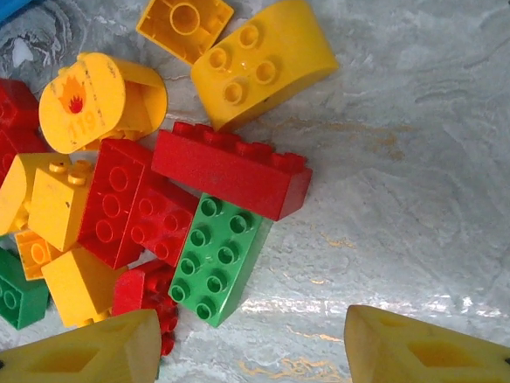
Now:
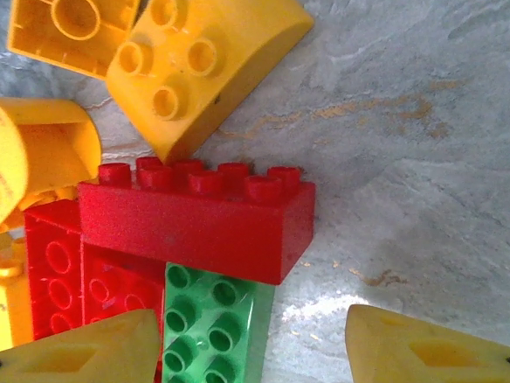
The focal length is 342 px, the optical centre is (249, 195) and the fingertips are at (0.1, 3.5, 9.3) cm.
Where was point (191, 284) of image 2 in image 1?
[216, 214]
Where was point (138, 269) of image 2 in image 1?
[176, 200]
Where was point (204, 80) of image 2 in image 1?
[262, 86]
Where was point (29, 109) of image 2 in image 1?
[130, 70]
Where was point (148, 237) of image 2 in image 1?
[199, 174]
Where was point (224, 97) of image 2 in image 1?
[270, 100]
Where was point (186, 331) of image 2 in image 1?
[202, 247]
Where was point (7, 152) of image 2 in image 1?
[110, 96]
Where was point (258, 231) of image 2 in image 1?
[273, 185]
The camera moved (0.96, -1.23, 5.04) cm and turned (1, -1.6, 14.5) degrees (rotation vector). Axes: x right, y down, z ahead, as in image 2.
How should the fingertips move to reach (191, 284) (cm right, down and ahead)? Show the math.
In image 1: (216, 214)
Lens distortion: small
With the camera's turn undone = (216, 214) rotated by (-1, 1.6, -14.5) degrees = (232, 226)
Parallax in y = 226 - 284 = -58 px
Pixels from centre = 226 - 195 = 31 px
Depth = (focal length * move down - pixels from centre * move ahead) / parallax = (342 * (-1.23) - 31 * 5.04) / (-58) = (-420.66 - 156.24) / (-58) = -576.9 / (-58) = 9.9 cm
Right of the camera = (x - centre x) * depth / focal length = (191 - 249) * 9.9 / 342 = -1.7 cm
Down from the camera = (y - centre y) * depth / focal length = (284 - 195) * 9.9 / 342 = 2.6 cm
From the fingertips = (right, down, depth) - fingertips = (-1.7, 2.6, 9.9) - (0.1, 3.5, 9.3) = (-1.8, -0.9, 0.6) cm
Between the fingers? maybe
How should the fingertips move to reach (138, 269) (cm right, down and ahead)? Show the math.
In image 1: (176, 200)
Lens distortion: small
With the camera's turn undone = (176, 200) rotated by (-1, 1.6, -14.5) degrees = (190, 223)
Parallax in x = 190 - 138 = 52 px
Pixels from centre = 190 - 249 = -59 px
Depth = (focal length * move right - pixels from centre * move ahead) / parallax = (342 * 0.96 - (-59) * 5.04) / 52 = (328.32 - (-297.36)) / 52 = 625.68 / 52 = 12.0 cm
Right of the camera = (x - centre x) * depth / focal length = (138 - 249) * 12.0 / 342 = -3.9 cm
Down from the camera = (y - centre y) * depth / focal length = (269 - 195) * 12.0 / 342 = 2.6 cm
From the fingertips = (right, down, depth) - fingertips = (-3.9, 2.6, 12.0) - (0.1, 3.5, 9.3) = (-4.0, -0.9, 2.7) cm
Between the fingers? no
